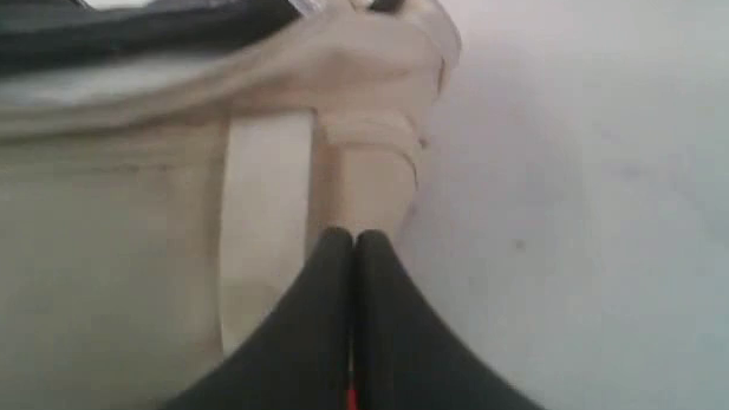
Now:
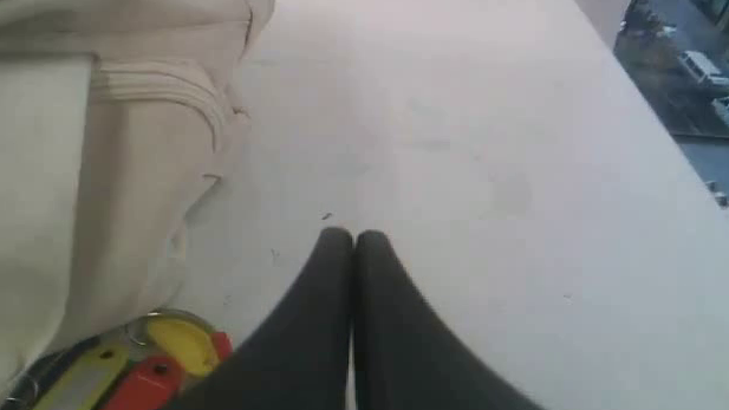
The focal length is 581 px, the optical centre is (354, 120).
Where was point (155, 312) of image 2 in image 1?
hidden
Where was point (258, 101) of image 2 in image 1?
[440, 132]
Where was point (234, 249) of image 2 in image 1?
[429, 278]
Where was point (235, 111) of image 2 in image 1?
[422, 144]
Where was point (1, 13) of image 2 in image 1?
[245, 81]
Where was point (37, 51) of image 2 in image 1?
[270, 108]
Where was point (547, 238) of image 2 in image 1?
out of view
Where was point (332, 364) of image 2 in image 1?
on the gripper
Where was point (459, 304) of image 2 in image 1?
[667, 347]
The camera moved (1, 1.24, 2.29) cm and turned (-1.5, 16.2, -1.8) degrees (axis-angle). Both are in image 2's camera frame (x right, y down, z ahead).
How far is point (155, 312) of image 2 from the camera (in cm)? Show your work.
Match in image 1: hidden, so can't triangulate
Estimated depth ≈ 27.7 cm
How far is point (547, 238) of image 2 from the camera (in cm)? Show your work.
Match in image 1: out of view, so can't triangulate
Estimated depth ≈ 36.0 cm
